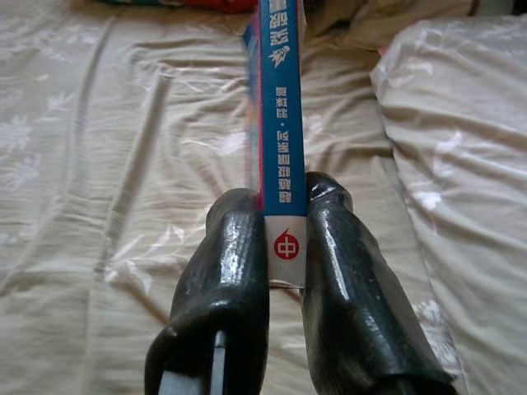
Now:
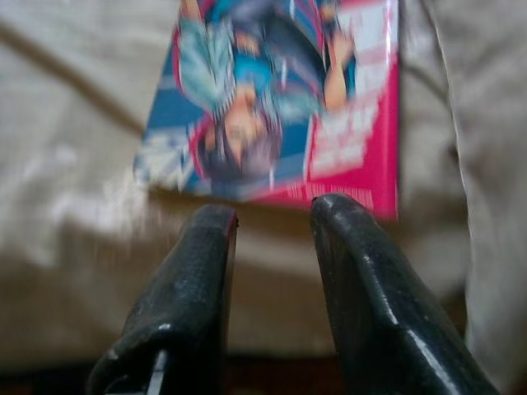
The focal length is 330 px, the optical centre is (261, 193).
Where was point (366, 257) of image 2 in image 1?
on the gripper
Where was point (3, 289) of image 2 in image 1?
out of view
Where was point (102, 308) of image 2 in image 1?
out of view
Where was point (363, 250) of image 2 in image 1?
on the gripper
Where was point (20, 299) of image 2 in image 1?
out of view
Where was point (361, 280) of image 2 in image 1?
on the gripper
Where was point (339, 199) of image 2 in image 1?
on the gripper
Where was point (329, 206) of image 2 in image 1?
on the gripper
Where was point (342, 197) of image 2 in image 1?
on the gripper
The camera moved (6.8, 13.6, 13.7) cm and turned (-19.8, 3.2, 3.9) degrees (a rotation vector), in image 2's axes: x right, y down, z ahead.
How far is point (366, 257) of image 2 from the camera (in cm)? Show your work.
Same point in image 1: it moves with the camera, so can't triangulate
Estimated depth ≈ 6.4 cm
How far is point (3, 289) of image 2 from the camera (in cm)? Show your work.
Same point in image 1: out of view, so can't triangulate
Estimated depth ≈ 19.4 cm
